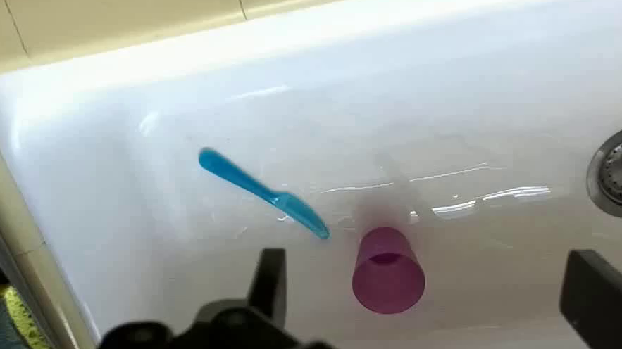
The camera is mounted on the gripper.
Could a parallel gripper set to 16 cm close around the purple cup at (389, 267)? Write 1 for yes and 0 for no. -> 1
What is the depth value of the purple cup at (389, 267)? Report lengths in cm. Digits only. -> 55.0
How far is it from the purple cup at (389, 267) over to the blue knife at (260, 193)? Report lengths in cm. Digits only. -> 16.8
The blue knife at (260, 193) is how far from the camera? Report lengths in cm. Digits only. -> 59.1
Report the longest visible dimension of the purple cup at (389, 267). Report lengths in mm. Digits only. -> 102
